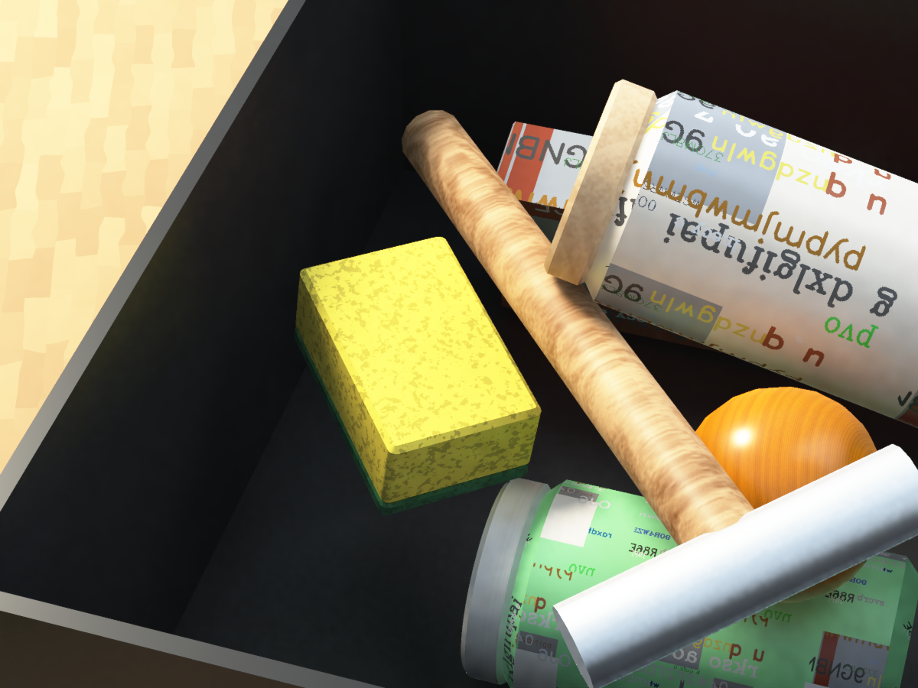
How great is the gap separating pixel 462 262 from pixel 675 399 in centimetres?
11.8

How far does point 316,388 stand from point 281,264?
0.073 m

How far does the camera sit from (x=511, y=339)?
2.938 feet

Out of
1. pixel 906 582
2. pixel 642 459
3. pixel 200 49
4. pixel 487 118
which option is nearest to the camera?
pixel 642 459

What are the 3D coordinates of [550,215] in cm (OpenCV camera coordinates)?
(3.5, -5.0, 83.5)

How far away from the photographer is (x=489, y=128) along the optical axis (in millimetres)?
940

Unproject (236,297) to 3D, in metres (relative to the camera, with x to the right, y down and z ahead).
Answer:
(-0.080, -0.017, 0.777)

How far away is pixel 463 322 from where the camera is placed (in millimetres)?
745

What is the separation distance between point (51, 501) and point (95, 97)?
40.6cm

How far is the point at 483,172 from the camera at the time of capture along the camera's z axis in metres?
0.797

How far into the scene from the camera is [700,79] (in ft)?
2.915

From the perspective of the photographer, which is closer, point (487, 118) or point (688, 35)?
point (688, 35)

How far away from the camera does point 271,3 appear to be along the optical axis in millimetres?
1067

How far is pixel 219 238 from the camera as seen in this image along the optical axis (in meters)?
0.744

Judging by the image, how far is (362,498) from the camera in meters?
0.833

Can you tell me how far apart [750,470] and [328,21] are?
0.867 ft

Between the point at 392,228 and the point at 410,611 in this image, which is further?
the point at 392,228

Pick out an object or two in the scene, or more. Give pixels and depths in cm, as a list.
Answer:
- sponge (415, 374): 72.7 cm
